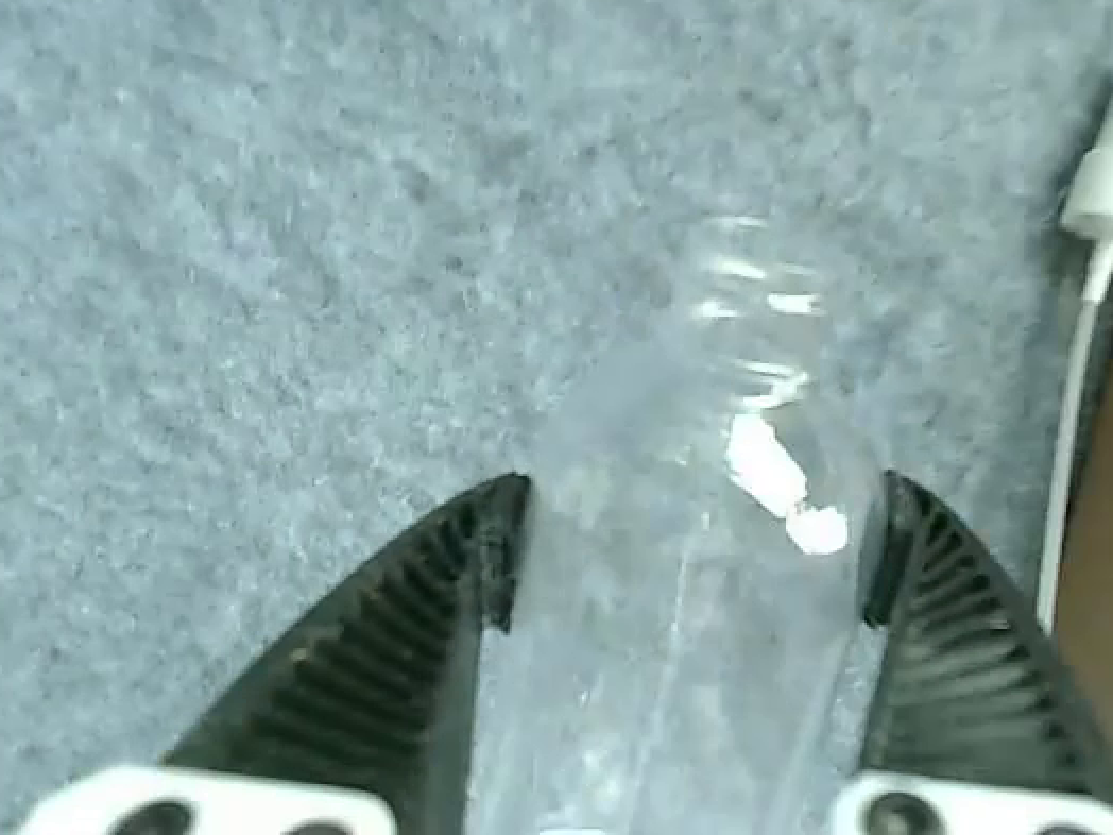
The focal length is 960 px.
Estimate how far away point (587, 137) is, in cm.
21.2
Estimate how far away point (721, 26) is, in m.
0.21
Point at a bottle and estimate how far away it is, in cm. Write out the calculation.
Location: (627, 612)
Edge pixels: (532, 510), (865, 576)
Apparent size = sqrt((865 - 532)^2 + (576 - 510)^2) = 339 px
Actual size: about 4.6 cm
Depth = focal length * actual size / apparent size = 960 * 4.6 / 339 = 13.0 cm
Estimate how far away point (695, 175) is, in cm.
21.7
